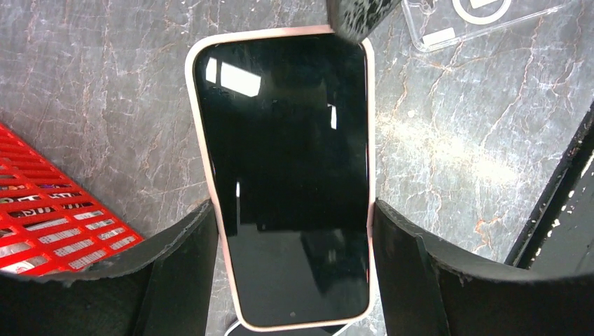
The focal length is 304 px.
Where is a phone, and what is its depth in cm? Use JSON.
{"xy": [280, 175], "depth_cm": 13.3}
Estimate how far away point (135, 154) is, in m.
0.327
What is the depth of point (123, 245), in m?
0.285
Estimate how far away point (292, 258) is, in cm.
14.9
